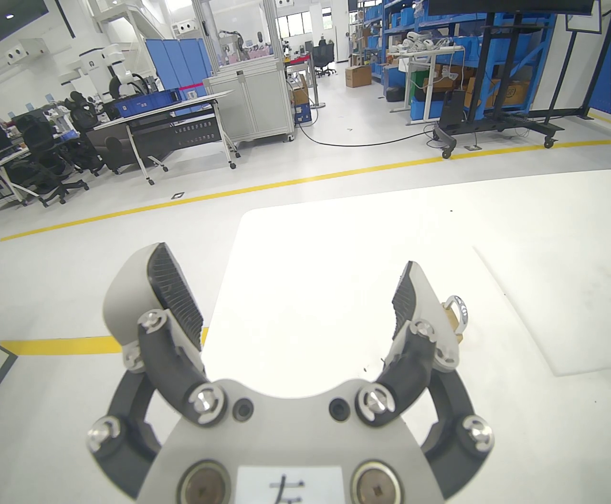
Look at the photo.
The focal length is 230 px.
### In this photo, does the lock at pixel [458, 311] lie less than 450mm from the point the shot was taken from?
Yep

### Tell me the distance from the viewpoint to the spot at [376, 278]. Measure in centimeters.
33.5cm

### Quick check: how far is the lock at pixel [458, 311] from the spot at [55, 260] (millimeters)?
2981mm

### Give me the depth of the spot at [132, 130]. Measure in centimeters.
257.5cm

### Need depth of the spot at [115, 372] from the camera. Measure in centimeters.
109.3cm

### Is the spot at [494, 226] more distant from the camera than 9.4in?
Yep

